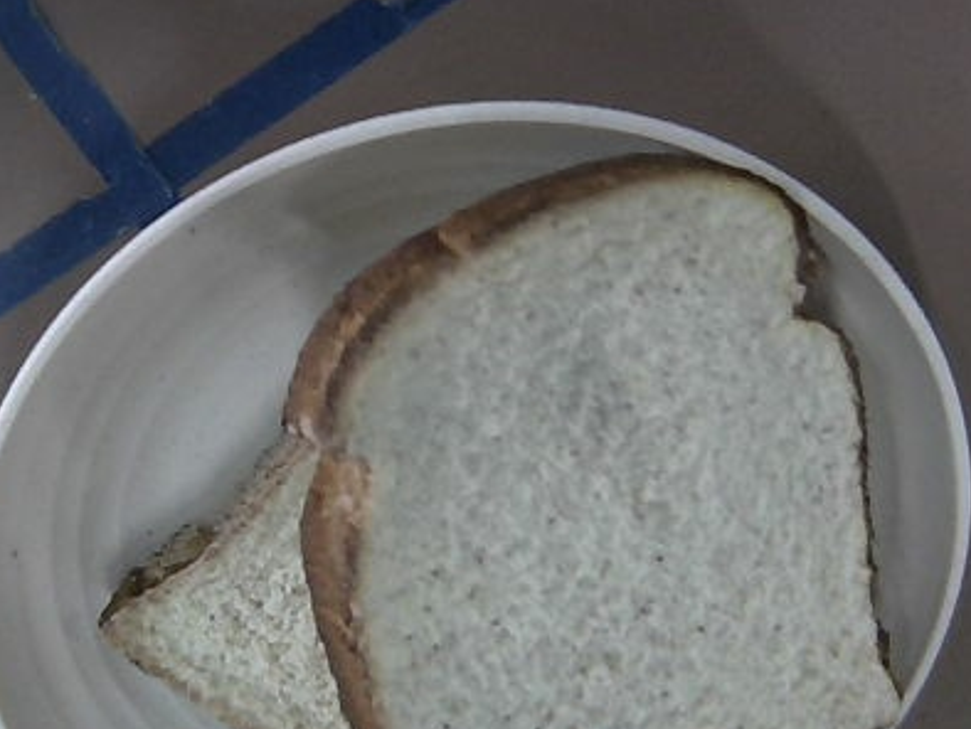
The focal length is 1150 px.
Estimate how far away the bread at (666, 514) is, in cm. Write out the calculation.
Physical size ≈ 10.0 cm
Endpoints: (318, 625), (861, 453)
Size in the image = √((861 − 318)² + (625 − 453)²) = 570 px
Distance from the camera = focal length × physical size ÷ size in the image = 1150 × 10.0 ÷ 570 = 20.2 cm
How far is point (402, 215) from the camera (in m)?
0.216
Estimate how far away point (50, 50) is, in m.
0.202
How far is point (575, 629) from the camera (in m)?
0.200
